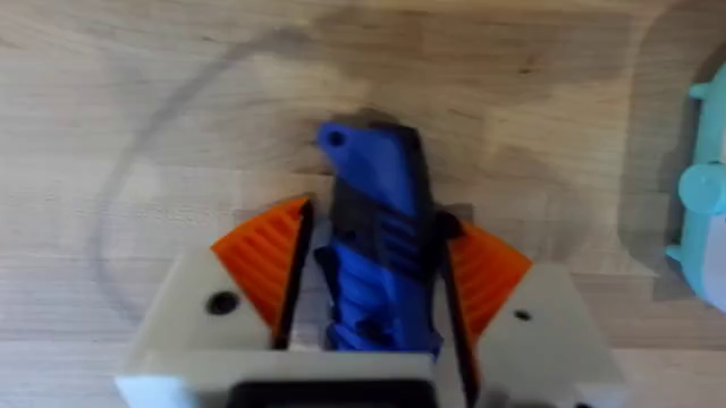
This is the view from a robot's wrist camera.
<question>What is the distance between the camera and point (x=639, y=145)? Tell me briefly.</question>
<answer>The camera is 21.6 centimeters from point (x=639, y=145).</answer>
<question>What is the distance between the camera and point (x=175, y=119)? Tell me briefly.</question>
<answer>The camera is 18.7 centimeters from point (x=175, y=119).</answer>
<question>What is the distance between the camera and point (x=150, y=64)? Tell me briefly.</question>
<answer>The camera is 18.1 centimeters from point (x=150, y=64).</answer>
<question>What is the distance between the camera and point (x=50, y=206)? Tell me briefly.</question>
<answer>The camera is 18.9 centimeters from point (x=50, y=206).</answer>
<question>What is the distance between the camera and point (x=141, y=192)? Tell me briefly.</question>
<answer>The camera is 19.3 centimeters from point (x=141, y=192).</answer>
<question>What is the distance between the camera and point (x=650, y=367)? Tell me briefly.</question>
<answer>The camera is 25.0 centimeters from point (x=650, y=367).</answer>
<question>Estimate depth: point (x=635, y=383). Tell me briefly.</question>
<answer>It's about 25.2 centimeters away.</answer>
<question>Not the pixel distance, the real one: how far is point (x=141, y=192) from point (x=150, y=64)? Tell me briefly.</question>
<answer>~5.8 centimeters</answer>
